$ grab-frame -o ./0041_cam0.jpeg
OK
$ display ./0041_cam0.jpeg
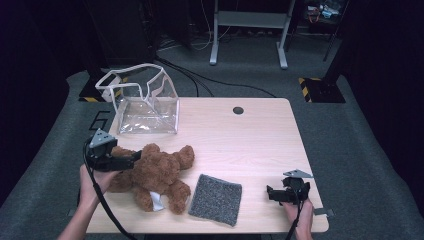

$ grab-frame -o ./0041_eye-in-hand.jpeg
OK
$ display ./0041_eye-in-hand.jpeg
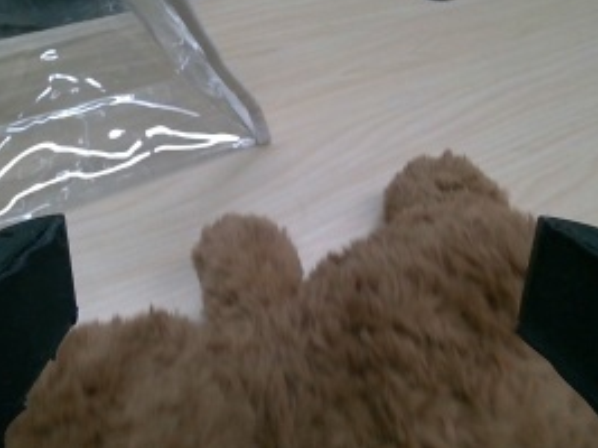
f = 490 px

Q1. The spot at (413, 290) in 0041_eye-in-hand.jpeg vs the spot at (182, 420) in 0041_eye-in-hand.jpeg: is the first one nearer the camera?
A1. No

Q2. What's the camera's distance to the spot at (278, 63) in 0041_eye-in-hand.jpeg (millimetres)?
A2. 427 millimetres

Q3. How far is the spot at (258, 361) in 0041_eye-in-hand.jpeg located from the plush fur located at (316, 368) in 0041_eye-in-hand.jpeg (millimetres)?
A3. 19 millimetres

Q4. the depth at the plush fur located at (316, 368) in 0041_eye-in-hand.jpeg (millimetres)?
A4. 157 millimetres

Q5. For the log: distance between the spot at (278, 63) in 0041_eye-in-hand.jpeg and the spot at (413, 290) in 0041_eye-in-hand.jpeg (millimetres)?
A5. 312 millimetres

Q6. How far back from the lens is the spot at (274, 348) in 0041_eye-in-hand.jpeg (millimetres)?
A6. 165 millimetres

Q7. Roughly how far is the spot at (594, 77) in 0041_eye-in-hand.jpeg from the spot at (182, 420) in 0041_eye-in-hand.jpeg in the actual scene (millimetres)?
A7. 470 millimetres

